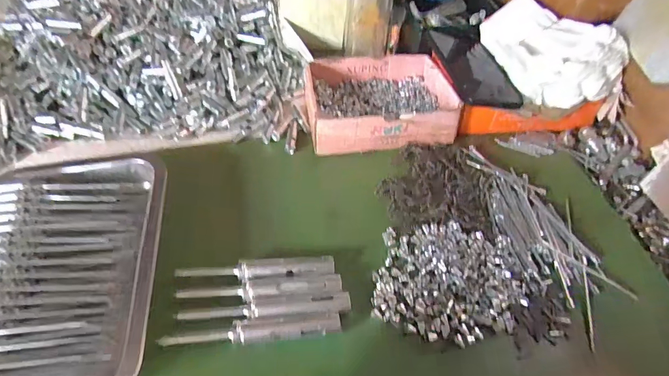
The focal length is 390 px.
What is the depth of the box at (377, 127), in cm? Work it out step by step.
Opposite edges: (307, 115), (460, 99)
True size ≈ 19.8 cm
Apparent size = √((460 − 307)² + (115 − 99)²) = 154 px
Distance = focal length × true size / apparent size = 390 × 19.8 / 154 = 50.1 cm
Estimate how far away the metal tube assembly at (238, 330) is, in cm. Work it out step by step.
Opposite edges: (156, 341), (341, 322)
True size ≈ 15.2 cm
Apparent size = √((341 − 156)² + (341 − 322)²) = 186 px
Distance = focal length × true size / apparent size = 390 × 15.2 / 186 = 31.9 cm
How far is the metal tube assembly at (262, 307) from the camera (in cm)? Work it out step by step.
Opposite edges: (177, 313), (351, 301)
True size ≈ 14.7 cm
Apparent size = √((351 − 177)² + (313 − 301)²) = 174 px
Distance = focal length × true size / apparent size = 390 × 14.7 / 174 = 32.9 cm
